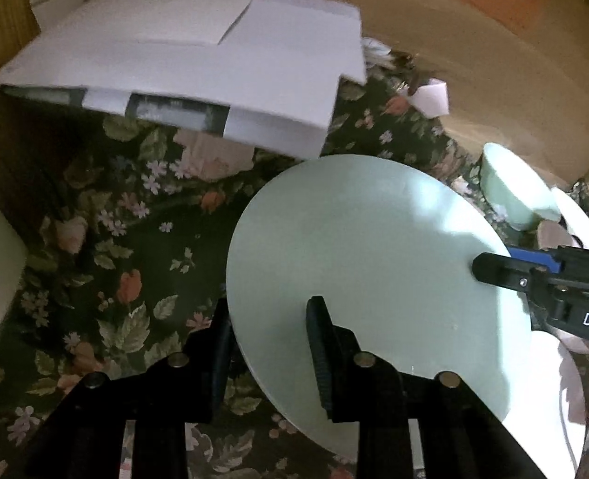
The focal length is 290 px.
- point 214,424 observed depth: 5.0 inches
- farther object (point 296,221 | the floral cloth seen at 110,236): The floral cloth seen at 110,236
- line length point 259,435 to point 397,286: 4.4 inches
